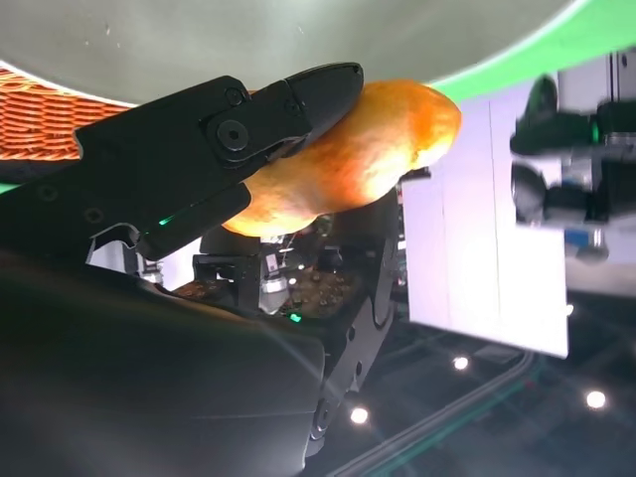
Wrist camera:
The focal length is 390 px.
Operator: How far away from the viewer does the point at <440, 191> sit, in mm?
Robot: It's about 2584 mm away.
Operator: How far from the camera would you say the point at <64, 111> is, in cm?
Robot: Approximately 31.0 cm.
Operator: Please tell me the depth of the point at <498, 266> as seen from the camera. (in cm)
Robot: It's about 221.7 cm away.
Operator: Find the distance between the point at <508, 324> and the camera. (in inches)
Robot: 85.0 in or so.
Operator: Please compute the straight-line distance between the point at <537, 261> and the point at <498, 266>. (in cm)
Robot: I get 22.8 cm.
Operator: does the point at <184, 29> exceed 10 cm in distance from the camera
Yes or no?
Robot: Yes
